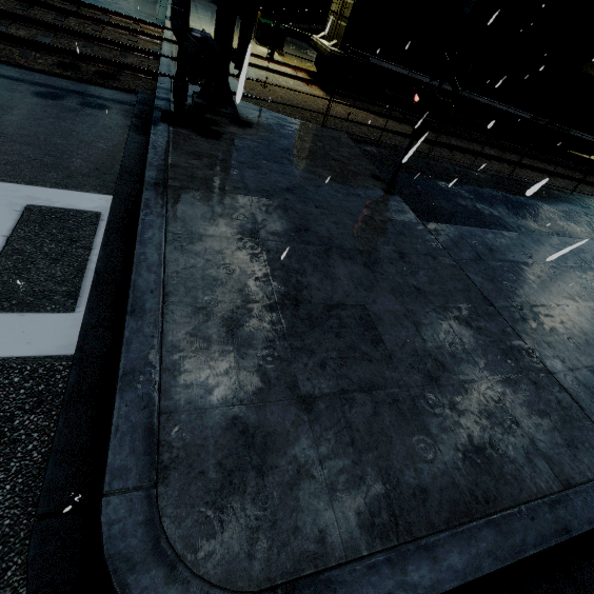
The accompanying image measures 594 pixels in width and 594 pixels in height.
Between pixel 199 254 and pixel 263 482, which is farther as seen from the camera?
pixel 199 254

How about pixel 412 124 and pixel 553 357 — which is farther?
pixel 412 124

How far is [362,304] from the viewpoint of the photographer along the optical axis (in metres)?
4.53

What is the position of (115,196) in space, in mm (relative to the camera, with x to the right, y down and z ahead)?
(-2659, -1486, 4985)

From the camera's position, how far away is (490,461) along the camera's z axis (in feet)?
11.0

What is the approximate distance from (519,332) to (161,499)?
522 centimetres

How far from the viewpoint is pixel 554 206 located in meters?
12.1

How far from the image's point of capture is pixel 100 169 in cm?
550

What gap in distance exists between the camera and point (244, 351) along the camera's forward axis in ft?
11.4

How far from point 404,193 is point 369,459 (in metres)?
7.66

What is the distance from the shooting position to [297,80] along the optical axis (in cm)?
1371

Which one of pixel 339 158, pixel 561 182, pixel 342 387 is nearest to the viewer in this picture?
pixel 342 387

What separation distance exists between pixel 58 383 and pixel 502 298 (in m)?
6.28

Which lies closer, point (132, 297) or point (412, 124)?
point (132, 297)

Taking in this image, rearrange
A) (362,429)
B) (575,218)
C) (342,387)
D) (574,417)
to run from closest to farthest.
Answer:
(362,429)
(342,387)
(574,417)
(575,218)

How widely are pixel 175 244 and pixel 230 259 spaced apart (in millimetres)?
701

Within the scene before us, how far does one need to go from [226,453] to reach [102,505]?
2.77 ft

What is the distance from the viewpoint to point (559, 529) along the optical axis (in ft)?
9.97

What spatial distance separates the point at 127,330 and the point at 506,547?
3.76 m

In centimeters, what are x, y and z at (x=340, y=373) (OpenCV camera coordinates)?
(47, 81, 361)

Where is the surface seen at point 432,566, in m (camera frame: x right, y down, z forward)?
(1.01, 2.00, 2.56)

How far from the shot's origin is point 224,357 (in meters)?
3.35

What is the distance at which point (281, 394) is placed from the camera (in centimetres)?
324
